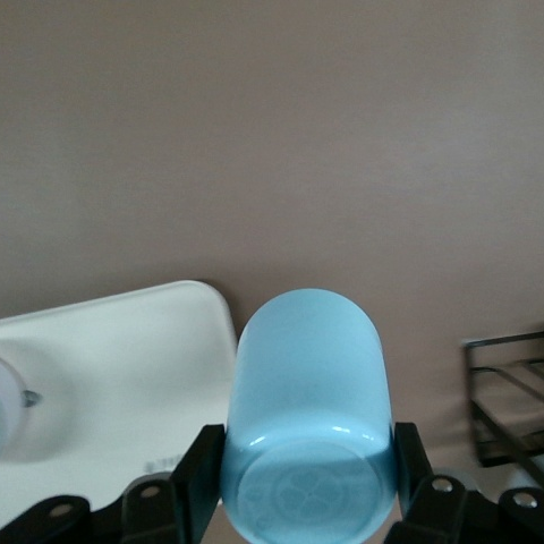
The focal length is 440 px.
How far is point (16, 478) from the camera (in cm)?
41.2
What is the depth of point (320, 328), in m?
0.173
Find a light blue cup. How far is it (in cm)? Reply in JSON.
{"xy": [307, 470], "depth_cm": 12.7}
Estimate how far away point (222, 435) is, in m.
0.154
